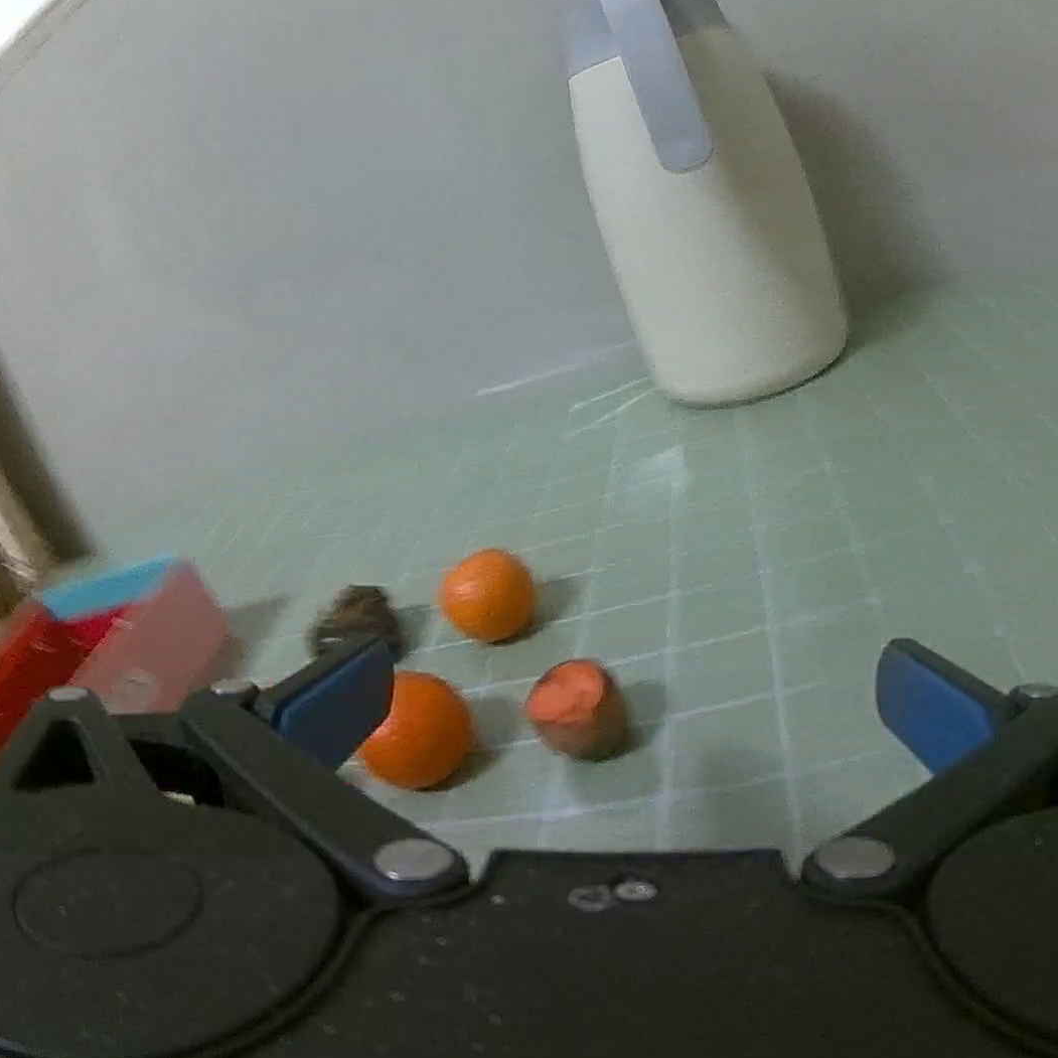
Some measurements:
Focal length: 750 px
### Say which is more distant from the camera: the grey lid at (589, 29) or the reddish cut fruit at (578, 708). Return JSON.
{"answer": "grey lid"}

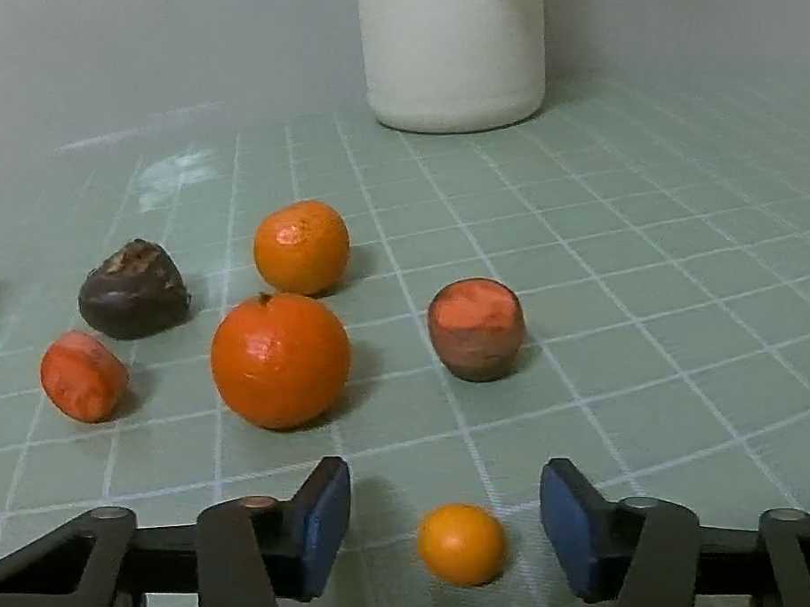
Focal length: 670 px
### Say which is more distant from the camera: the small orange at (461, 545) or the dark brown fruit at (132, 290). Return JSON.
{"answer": "dark brown fruit"}

